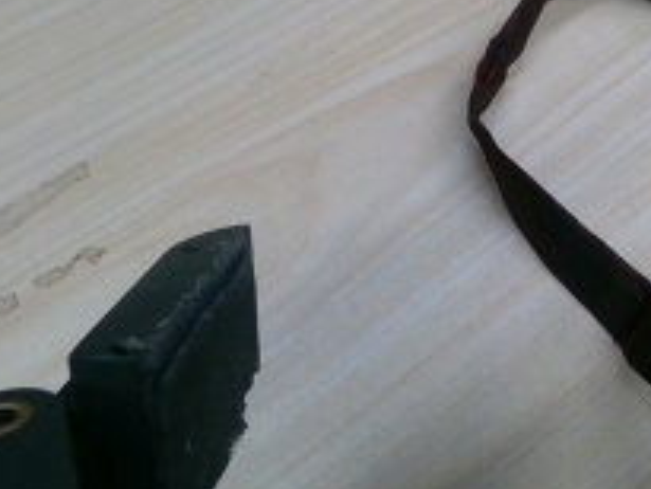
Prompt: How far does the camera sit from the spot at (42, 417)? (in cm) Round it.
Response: 7 cm.

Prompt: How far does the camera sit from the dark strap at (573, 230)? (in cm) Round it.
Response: 15 cm.

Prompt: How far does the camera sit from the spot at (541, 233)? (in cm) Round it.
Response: 15 cm.

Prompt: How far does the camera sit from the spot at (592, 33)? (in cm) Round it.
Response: 18 cm.

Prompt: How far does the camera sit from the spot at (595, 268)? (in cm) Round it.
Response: 15 cm.

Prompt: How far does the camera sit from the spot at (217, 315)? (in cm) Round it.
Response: 9 cm.

